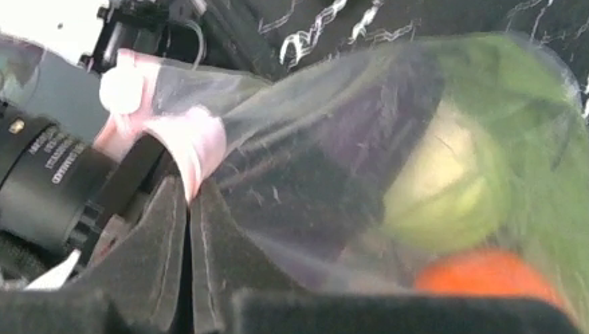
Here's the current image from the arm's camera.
What is the distance between the camera and pixel (126, 36)? Report lengths in cm. Round it. Answer: 52
What distance separates pixel (70, 55) from the camera? Report lengths in cm. Round it. Answer: 49
Which is closer to the camera if you compare pixel (46, 248) and pixel (216, 200)? Answer: pixel (216, 200)
Pixel (578, 234) — depth? Report lengths in cm. Round it. Answer: 41
How far off is pixel (554, 24) from whoever took this picture? Report lengths in cm. Round it. Answer: 43
what depth is pixel (274, 65) at
Report lengths in cm. Round it. Answer: 57
